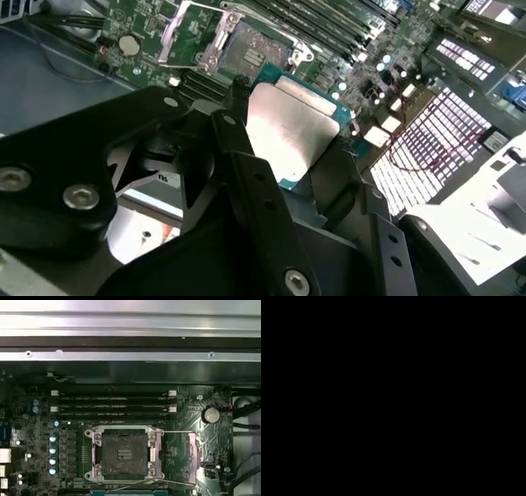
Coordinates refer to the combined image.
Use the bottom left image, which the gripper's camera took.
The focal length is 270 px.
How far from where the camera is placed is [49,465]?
330 mm

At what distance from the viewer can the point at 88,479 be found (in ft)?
1.088

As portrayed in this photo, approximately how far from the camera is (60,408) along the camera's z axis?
0.335 m

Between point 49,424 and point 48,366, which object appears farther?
point 49,424

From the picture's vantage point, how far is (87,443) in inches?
13.31

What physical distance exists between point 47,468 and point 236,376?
25.5 cm

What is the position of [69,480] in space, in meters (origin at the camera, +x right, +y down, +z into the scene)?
(-0.079, 0.106, 0.330)

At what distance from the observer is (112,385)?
0.350 m

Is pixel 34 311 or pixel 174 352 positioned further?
pixel 34 311

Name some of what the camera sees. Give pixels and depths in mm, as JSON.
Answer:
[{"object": "motherboard", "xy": [33, 462], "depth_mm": 330}, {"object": "black socket", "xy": [124, 453], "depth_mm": 339}]

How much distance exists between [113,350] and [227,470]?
9.46 inches

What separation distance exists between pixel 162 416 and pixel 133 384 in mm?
57

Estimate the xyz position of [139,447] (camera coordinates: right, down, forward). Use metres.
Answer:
(0.011, 0.064, 0.340)

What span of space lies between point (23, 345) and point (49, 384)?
15.0 cm

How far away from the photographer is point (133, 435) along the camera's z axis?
13.45 inches

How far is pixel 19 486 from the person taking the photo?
1.055 feet

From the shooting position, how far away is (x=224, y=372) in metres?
0.293

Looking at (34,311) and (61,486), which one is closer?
(61,486)
